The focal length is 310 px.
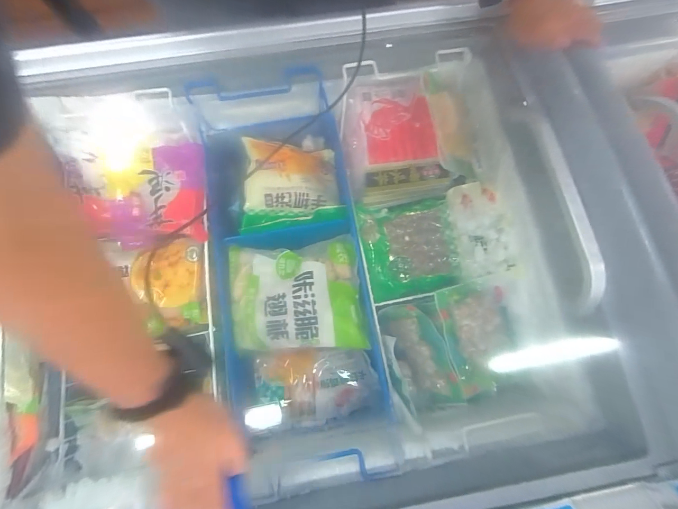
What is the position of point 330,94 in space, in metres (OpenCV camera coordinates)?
(-0.017, -0.315, 0.613)

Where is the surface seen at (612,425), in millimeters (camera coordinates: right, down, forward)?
(380, 237, 431)

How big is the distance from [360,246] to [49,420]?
64.3 centimetres

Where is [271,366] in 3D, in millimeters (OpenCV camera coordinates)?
(-140, 234, 644)

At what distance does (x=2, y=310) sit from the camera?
220 millimetres

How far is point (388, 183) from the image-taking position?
0.573 m

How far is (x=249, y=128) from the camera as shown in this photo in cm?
66.9

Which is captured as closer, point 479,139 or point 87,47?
point 87,47

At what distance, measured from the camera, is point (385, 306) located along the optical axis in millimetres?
613

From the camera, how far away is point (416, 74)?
564mm

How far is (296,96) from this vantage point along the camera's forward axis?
60.6 cm

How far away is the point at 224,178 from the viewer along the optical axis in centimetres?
71.5

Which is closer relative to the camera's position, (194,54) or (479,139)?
(194,54)

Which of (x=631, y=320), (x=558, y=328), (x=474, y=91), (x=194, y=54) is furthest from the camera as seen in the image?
(x=474, y=91)

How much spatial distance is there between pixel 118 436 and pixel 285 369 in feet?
1.001

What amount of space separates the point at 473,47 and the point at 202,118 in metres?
0.528

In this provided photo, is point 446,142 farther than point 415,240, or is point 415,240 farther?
point 415,240

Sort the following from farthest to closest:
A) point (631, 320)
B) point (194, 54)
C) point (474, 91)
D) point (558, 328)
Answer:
1. point (474, 91)
2. point (194, 54)
3. point (558, 328)
4. point (631, 320)

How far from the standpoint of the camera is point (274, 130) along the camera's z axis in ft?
2.237

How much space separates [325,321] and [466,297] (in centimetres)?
25.3

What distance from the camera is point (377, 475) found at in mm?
441

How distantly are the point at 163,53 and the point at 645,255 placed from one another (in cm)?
79.5

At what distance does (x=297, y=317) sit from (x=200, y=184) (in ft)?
1.048
